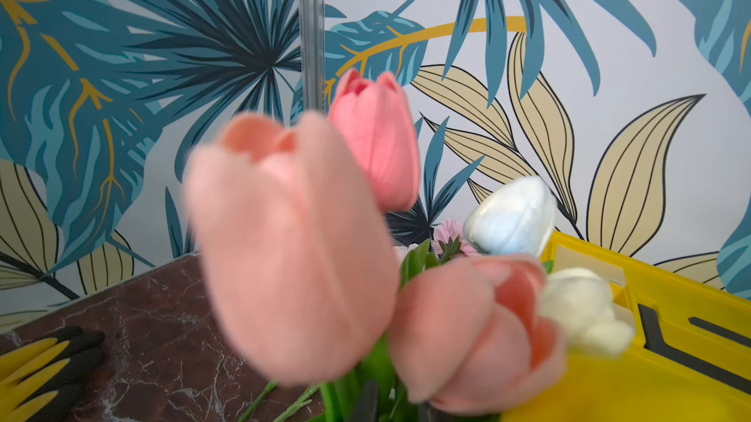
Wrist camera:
A point one quarter of the way from the pink tulip at pixel [368, 110] toward the white tulip at pixel [511, 224] lies on which side of the pink tulip at pixel [368, 110], left or right?
Answer: right
If someone behind the camera can't find the pink tulip at pixel [368, 110], should I say check to the right or left of the white tulip at pixel [511, 224]?
Answer: left
In top-left-origin pixel coordinates, is the y of the white tulip at pixel [511, 224] minus the y of the pink tulip at pixel [368, 110] negative or positive?
Answer: positive
